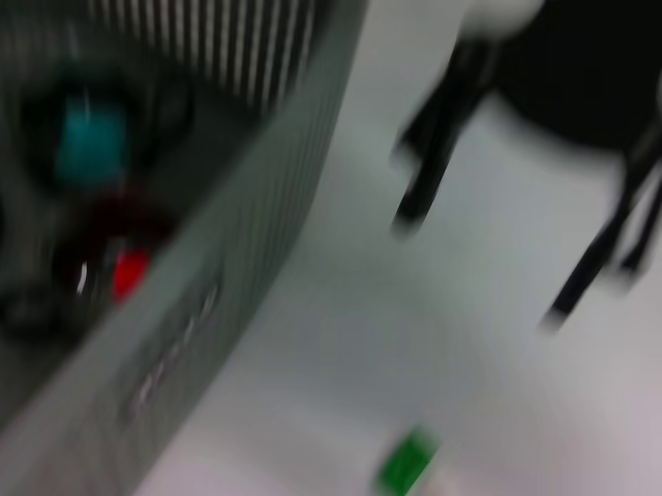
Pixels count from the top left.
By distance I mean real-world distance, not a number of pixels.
range the point at x=392, y=52 to the point at x=140, y=173: 181 millimetres
the point at x=392, y=52 distance from lens: 408 millimetres
depth of the point at x=345, y=220: 349 millimetres
